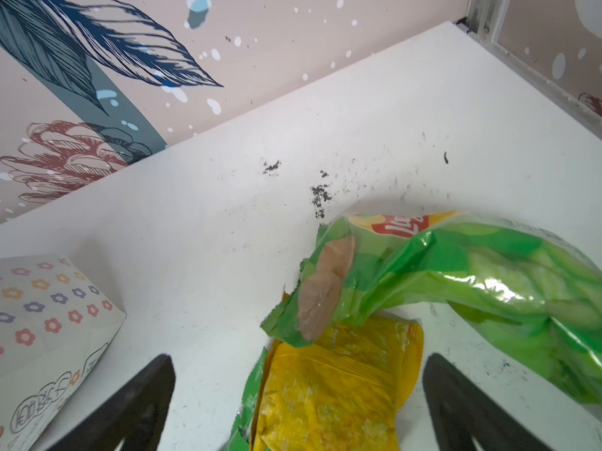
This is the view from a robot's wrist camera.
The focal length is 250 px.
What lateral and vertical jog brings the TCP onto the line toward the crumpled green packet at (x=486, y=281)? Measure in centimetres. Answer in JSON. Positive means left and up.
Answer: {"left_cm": -8.1, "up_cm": 1.7}
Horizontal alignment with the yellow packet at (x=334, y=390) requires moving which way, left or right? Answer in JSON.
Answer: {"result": "right"}
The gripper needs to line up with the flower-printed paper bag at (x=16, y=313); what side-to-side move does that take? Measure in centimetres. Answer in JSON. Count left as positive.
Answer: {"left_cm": 24.8}
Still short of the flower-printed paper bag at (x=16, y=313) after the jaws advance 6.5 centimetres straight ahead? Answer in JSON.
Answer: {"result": true}
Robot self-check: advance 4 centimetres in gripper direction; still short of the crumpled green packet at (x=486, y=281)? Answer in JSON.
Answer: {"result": false}
